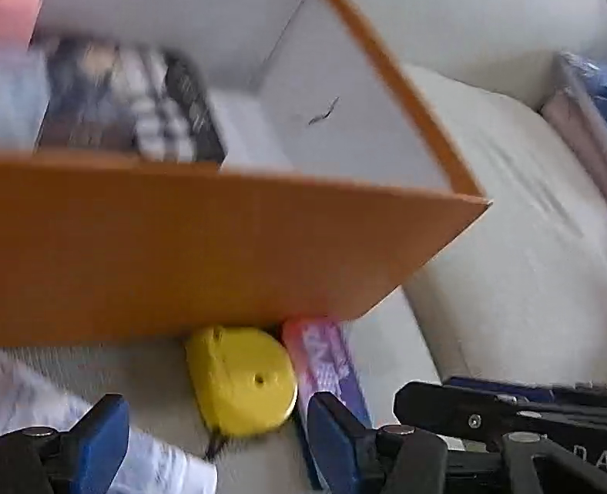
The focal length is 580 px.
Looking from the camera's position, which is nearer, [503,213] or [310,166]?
[310,166]

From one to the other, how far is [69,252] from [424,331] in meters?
0.281

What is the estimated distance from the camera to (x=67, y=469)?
87 millimetres

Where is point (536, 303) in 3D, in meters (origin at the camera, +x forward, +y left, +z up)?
(0.515, -0.226, -0.051)

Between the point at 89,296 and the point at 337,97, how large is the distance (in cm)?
20.8

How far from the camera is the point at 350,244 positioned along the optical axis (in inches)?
9.85

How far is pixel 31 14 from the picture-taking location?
247 millimetres

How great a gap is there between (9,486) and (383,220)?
194 mm

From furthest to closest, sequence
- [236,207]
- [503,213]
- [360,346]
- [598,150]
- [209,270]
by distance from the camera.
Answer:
[598,150] → [503,213] → [360,346] → [209,270] → [236,207]

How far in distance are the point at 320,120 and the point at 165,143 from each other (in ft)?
0.369

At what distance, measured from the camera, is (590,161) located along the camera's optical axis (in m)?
0.848

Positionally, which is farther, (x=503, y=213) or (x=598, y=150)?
(x=598, y=150)

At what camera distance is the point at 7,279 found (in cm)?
17.9

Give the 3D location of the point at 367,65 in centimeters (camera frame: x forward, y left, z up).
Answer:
(33.1, -4.0, 10.9)

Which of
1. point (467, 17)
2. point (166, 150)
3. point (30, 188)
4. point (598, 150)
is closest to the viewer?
point (30, 188)

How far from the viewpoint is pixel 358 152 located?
339 mm

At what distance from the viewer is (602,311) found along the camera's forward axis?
22.96 inches

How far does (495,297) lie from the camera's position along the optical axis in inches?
18.63

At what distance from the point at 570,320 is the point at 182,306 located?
1.465ft

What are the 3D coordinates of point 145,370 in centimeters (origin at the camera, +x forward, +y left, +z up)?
(25.7, 7.4, -5.8)

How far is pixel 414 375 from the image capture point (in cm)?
36.1

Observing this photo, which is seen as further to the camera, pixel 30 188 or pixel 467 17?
pixel 467 17

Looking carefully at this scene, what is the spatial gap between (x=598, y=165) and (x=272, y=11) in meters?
0.688
